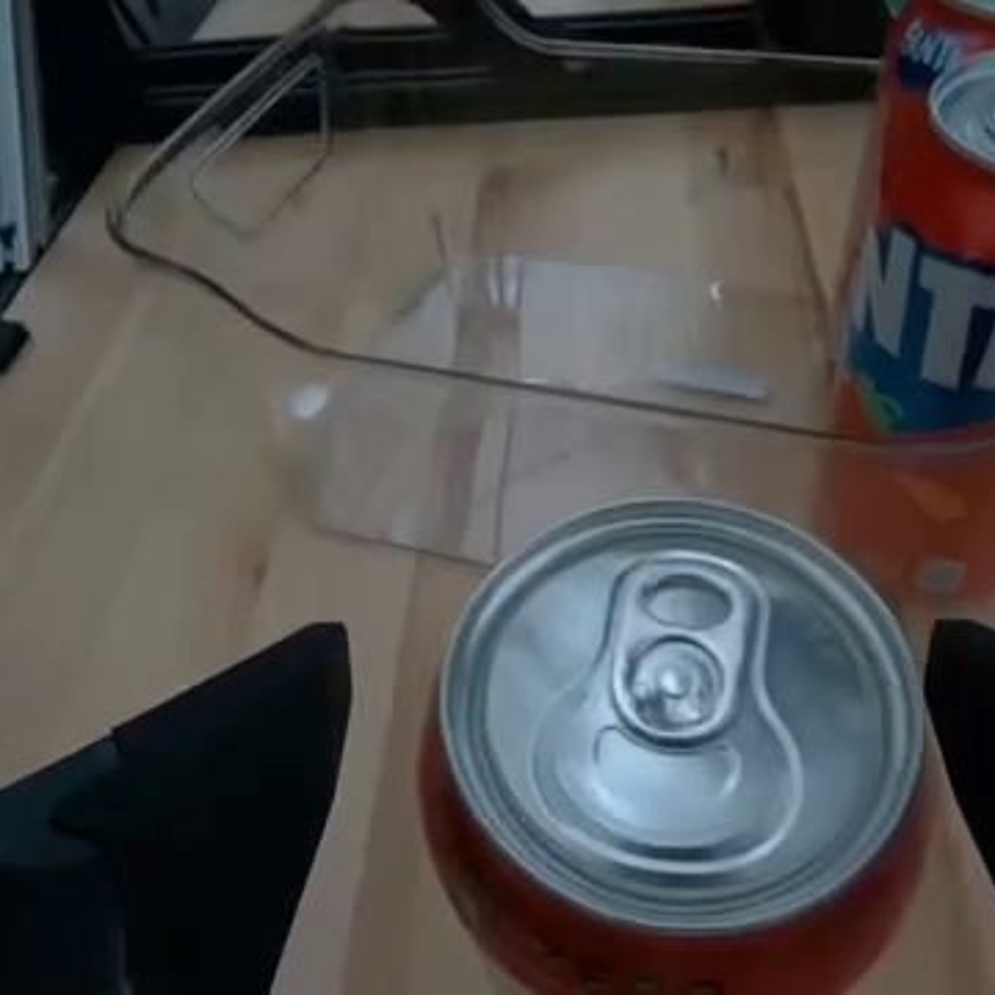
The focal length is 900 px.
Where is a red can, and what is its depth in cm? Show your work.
Pixel: (675, 736)
Opposite edges: (421, 747), (921, 747)
Span in pixels = 921 - 421 = 500 px
Real span: about 5.7 cm
Depth = focal length * real span / span in pixels = 900 * 5.7 / 500 = 10.3 cm
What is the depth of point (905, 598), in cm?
24.0
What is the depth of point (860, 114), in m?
0.426
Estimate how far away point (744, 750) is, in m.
0.098
